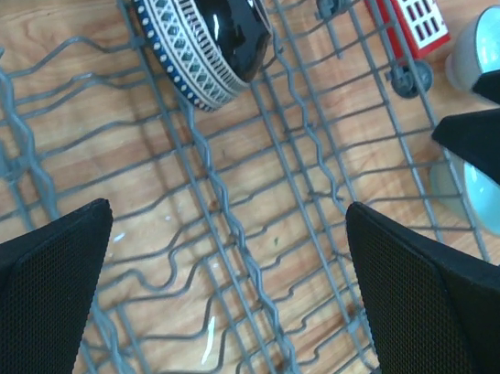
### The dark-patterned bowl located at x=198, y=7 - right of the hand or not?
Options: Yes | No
No

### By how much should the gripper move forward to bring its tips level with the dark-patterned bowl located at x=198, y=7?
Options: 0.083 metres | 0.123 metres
0.123 metres

